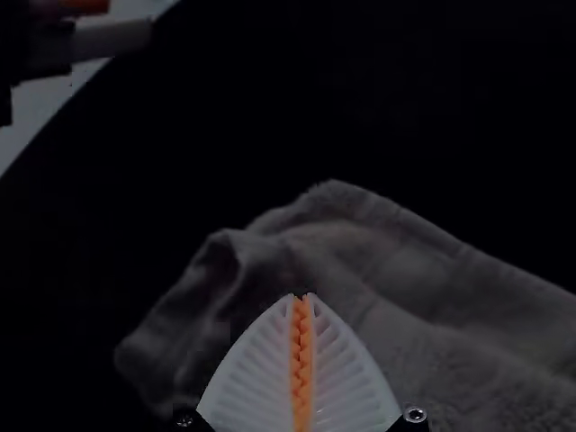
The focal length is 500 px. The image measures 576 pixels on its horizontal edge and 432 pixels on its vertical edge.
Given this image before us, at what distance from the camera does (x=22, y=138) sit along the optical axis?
41.9 centimetres

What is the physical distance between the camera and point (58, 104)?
1.410ft

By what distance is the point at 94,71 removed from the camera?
448 mm

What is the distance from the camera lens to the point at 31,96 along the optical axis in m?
0.447
